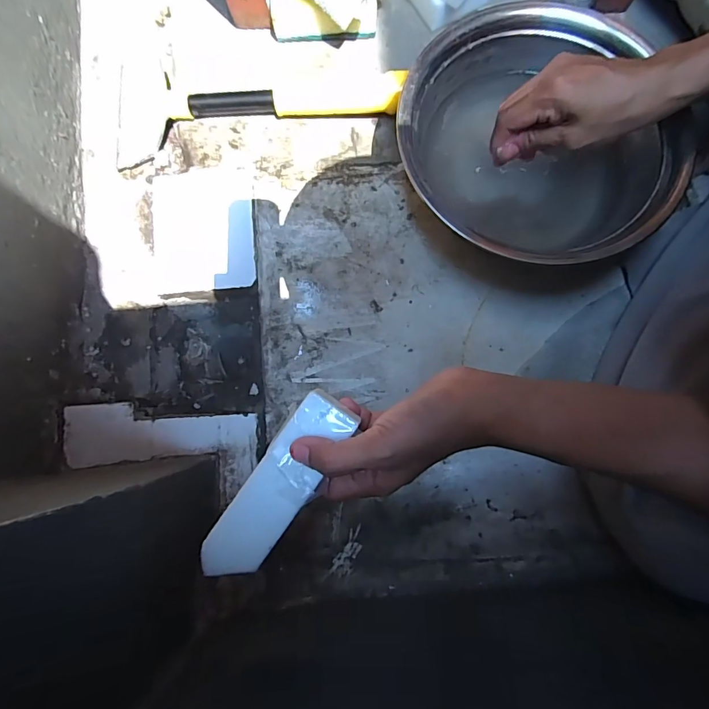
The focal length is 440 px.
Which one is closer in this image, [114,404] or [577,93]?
[577,93]

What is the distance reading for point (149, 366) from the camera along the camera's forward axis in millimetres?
420

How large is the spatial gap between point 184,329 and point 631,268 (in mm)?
431

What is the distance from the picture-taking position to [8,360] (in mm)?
337

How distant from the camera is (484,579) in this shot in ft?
1.162

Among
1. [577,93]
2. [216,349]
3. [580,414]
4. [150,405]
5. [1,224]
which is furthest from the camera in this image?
[216,349]

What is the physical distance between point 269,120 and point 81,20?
0.237m

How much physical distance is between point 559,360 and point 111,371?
0.412m

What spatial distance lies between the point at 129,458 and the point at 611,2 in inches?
24.97

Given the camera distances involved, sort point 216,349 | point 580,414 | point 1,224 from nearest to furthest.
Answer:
point 580,414 → point 1,224 → point 216,349

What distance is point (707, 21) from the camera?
400mm

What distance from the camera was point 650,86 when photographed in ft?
1.004

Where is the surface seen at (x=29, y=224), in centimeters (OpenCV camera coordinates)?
(-27.4, -11.0, 37.1)

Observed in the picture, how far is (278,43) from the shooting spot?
0.442 metres

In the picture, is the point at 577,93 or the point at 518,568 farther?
the point at 518,568

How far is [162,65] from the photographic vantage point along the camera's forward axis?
0.462m

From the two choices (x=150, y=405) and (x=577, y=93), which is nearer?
(x=577, y=93)

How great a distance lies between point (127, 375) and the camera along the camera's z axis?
0.416 m

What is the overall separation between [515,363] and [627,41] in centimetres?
28.4

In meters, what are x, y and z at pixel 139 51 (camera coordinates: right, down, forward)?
(-0.226, -0.319, 0.460)

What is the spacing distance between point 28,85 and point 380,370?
0.392 meters

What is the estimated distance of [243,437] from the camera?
380mm

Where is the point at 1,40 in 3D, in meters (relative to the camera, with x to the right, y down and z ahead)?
(-0.285, -0.253, 0.355)
